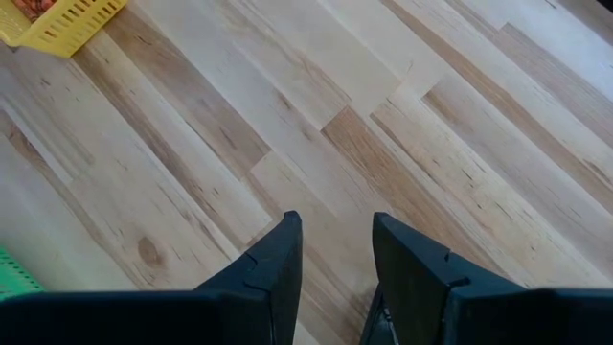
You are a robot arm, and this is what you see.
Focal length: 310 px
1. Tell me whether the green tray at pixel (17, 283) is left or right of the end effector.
Left
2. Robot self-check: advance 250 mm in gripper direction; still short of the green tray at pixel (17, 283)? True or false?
False
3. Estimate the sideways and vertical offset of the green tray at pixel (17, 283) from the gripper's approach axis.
Left: 277 mm; down: 135 mm
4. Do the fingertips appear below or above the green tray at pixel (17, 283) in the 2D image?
Above
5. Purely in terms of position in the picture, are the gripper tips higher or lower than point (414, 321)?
Higher
